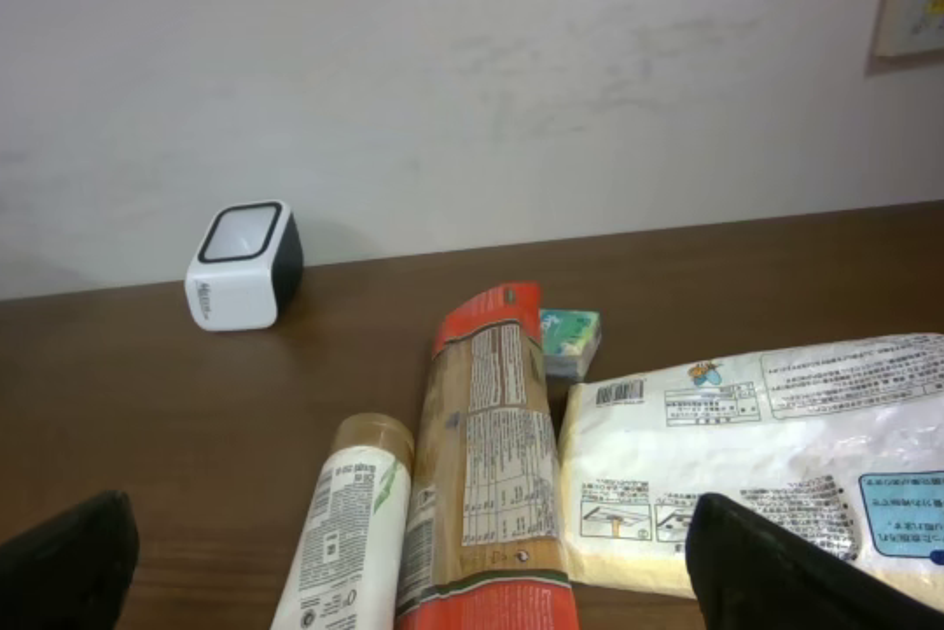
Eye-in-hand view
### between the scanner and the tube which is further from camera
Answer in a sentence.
Between the scanner and the tube, the more distant from the lens is the scanner.

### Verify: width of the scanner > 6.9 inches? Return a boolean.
False

